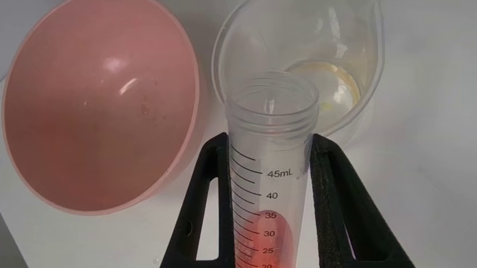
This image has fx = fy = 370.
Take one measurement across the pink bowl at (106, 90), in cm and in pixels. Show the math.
Real size ≈ 14.8 cm
Opposite edges: (66, 1), (135, 202)
Apparent size = sqrt((135 - 66)^2 + (202 - 1)^2) = 213 px
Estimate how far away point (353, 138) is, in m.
0.265
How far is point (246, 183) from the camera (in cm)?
12.3
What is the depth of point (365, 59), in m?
0.267
